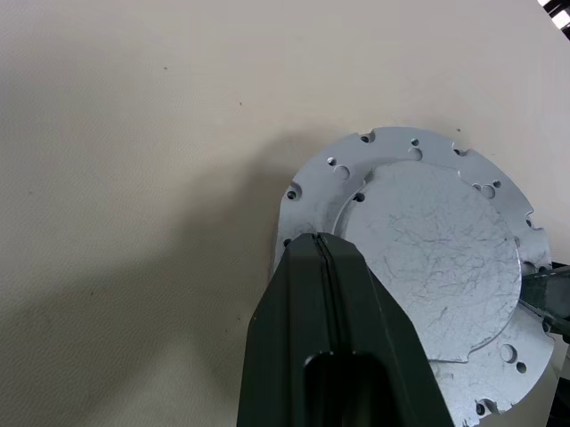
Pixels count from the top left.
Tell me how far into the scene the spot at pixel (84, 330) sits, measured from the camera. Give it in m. 0.098 meters.
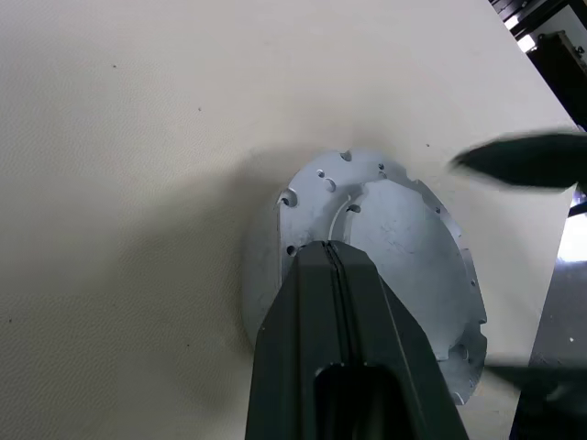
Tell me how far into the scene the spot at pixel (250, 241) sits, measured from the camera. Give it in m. 0.122 meters.
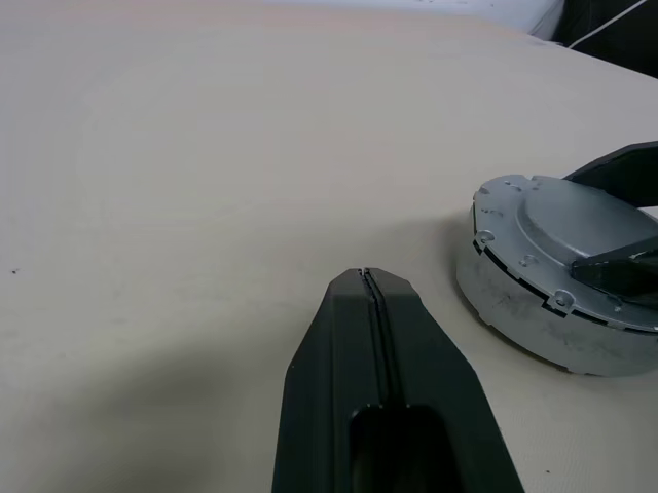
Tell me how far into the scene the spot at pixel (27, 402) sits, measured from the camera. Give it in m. 0.109 meters.
